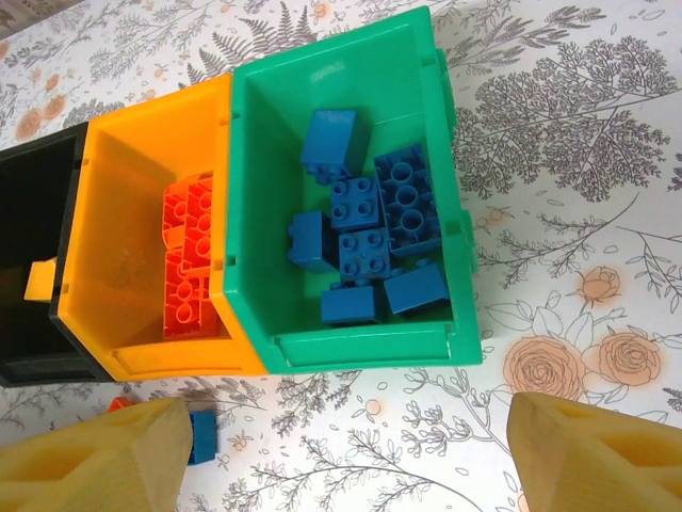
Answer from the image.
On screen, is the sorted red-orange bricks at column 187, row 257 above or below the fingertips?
In the photo, the sorted red-orange bricks at column 187, row 257 is above the fingertips.
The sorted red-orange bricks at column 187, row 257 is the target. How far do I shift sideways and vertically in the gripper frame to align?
Shift 10.2 centimetres left and 4.4 centimetres down.
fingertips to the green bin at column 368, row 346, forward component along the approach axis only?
Close to 10.8 centimetres.
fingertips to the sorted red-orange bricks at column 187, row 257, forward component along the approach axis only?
Close to 17.6 centimetres.
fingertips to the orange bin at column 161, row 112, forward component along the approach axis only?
Close to 21.8 centimetres.
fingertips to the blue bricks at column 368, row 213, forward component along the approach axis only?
Close to 17.1 centimetres.
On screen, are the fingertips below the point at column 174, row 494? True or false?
False.
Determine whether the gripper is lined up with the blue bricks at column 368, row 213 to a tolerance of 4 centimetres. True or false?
True
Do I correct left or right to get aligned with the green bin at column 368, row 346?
Right, I think.
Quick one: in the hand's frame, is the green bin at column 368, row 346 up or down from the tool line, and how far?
Go 6.3 centimetres down.
